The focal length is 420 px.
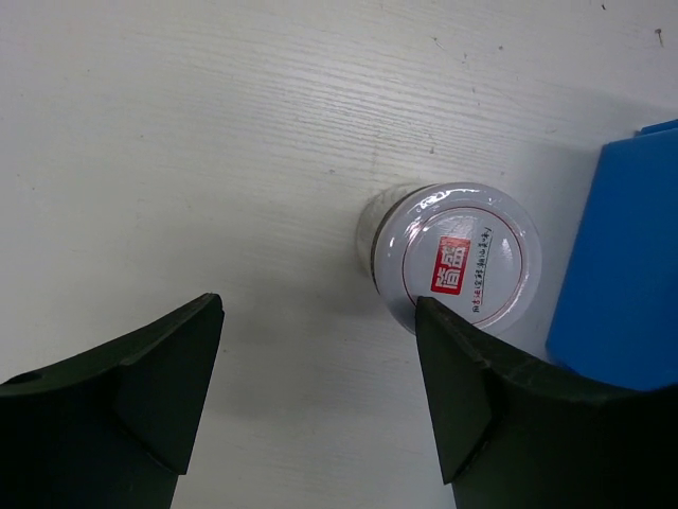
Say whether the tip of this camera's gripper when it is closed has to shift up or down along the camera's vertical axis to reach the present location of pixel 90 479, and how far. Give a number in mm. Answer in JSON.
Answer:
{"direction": "down", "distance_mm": 23}

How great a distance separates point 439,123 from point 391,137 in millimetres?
28

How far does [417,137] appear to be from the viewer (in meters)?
0.236

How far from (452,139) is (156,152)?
169 mm

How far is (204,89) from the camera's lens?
230 millimetres

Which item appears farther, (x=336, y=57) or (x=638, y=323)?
(x=336, y=57)

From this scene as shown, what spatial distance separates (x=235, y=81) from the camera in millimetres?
229

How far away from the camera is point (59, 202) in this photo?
238mm

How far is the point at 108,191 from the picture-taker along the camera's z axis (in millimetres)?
238

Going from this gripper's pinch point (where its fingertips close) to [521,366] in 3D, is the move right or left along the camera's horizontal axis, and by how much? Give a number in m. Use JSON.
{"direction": "right", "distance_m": 0.044}

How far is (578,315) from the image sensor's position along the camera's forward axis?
0.229 metres

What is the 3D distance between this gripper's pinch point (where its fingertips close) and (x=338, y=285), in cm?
9.9

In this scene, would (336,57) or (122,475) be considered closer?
(122,475)

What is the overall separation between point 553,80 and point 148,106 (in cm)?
22.8

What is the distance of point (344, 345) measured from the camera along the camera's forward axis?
10.02 inches

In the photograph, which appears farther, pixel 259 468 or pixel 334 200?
pixel 259 468

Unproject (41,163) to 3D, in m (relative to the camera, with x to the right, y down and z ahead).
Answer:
(-0.165, -0.054, 0.235)

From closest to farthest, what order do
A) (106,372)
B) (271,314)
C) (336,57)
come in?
1. (106,372)
2. (336,57)
3. (271,314)

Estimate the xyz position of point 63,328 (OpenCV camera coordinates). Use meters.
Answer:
(-0.163, 0.042, 0.250)

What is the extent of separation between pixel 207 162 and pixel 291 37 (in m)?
0.083

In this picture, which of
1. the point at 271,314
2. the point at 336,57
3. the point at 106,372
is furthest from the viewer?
the point at 271,314

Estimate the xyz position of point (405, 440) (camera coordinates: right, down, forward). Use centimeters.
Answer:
(4.8, 11.7, 26.5)

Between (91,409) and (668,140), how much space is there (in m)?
0.243

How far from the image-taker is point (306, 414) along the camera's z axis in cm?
26.1

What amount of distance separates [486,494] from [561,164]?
0.214 meters

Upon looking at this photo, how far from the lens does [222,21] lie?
0.224 meters

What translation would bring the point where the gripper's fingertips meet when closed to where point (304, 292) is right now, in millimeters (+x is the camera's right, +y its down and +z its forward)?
(-10, 3, 99)
